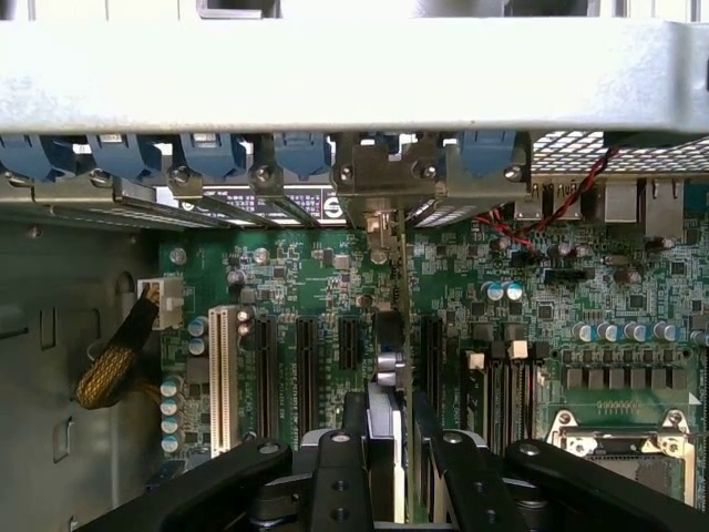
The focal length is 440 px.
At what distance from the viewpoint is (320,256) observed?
217 millimetres

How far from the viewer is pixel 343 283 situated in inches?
8.55

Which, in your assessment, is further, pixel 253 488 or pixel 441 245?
pixel 441 245

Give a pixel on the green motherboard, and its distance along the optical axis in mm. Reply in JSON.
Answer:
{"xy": [322, 278], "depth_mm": 217}

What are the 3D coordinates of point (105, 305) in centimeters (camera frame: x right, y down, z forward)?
(-10.7, 1.5, 18.6)

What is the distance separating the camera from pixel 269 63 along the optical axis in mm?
64

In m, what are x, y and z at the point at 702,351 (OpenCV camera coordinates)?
(0.175, 0.041, 0.216)

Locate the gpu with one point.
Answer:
(389, 372)

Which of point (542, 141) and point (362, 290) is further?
point (362, 290)

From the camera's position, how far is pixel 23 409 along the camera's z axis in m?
0.141

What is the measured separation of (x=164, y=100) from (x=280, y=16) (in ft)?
0.648

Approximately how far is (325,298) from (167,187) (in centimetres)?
11.2

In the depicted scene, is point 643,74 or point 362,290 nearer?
point 643,74

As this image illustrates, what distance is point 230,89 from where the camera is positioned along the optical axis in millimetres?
64

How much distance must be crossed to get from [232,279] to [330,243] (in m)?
0.052

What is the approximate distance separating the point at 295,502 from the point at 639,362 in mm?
198

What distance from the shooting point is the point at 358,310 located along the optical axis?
0.217 metres

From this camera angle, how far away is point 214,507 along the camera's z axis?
8.4cm

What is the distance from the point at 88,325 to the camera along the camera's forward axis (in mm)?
175
